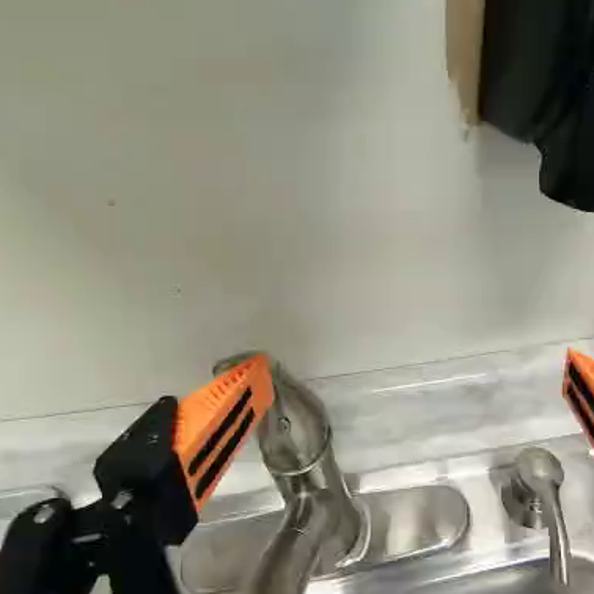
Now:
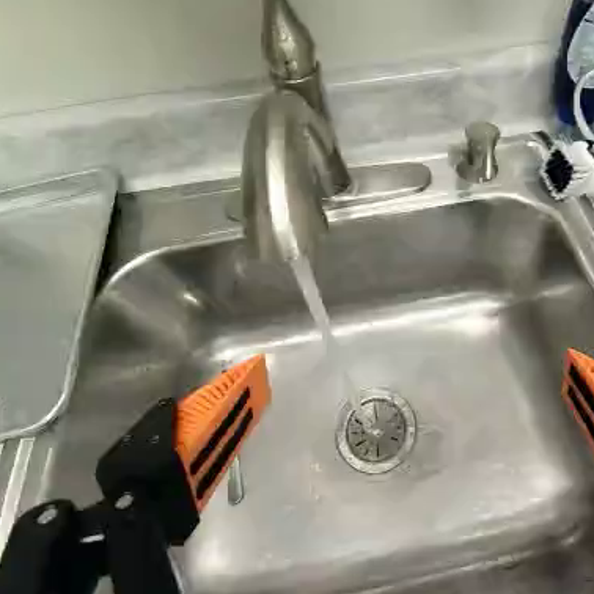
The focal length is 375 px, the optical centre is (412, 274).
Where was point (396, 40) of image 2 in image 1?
[427, 345]
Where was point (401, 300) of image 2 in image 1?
out of view
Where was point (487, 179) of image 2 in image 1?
[546, 526]
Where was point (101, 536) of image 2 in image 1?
on the gripper
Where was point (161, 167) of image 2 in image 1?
hidden
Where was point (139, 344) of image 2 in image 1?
out of view
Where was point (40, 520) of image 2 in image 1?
on the gripper
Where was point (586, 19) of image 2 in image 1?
out of view
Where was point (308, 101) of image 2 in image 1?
[310, 487]
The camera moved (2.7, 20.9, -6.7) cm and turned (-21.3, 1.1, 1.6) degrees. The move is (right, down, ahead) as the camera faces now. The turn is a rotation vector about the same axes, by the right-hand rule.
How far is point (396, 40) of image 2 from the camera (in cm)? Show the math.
In image 1: (427, 345)
Lens distortion: small
Corrected for the turn = (427, 345) rotated by (21.3, -1.1, -1.6) degrees = (420, 204)
Parallax in y = 204 - 40 = 164 px
Pixels from centre = 204 - 274 = -70 px
Depth = (focal length × move down - pixels from centre × move ahead) / parallax = (375 × 20.9 - (-70) × (-6.7)) / 164 = (7837.5 - 469) / 164 = 7368.5 / 164 = 44.9 cm
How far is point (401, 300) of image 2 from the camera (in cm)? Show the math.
In image 1: out of view, so can't triangulate
Estimated depth ≈ 58.5 cm
